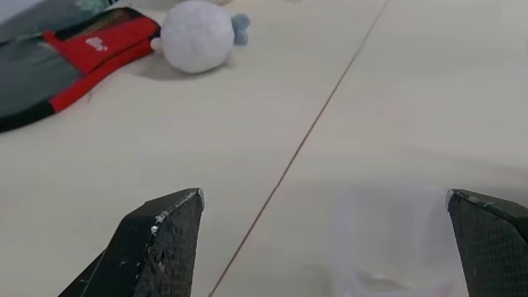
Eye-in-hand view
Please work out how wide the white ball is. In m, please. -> 0.078 m
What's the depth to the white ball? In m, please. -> 0.463 m
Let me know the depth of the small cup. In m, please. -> 0.298 m
